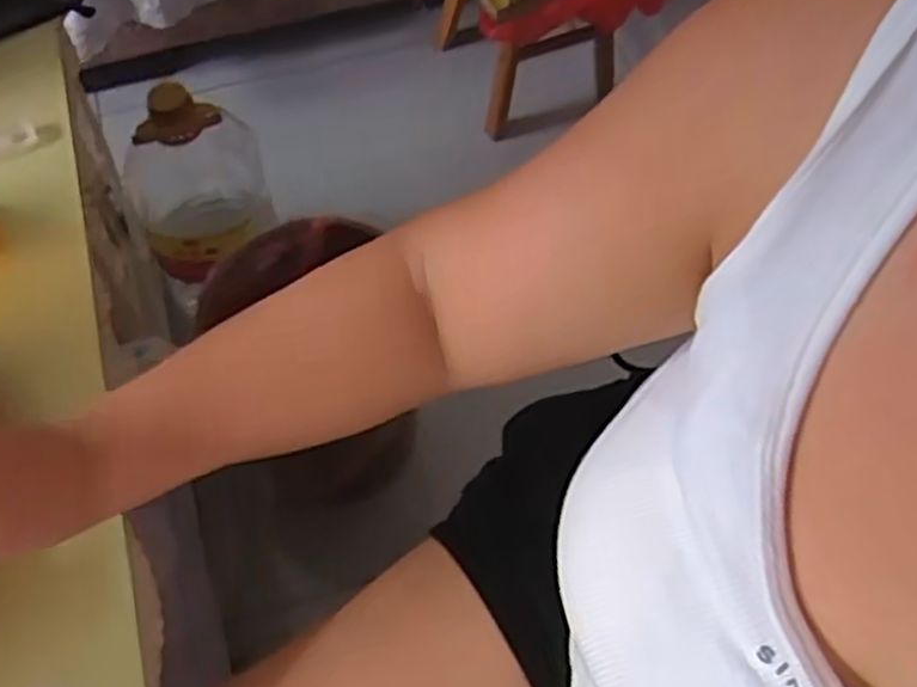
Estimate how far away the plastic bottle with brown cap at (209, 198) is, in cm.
98.1
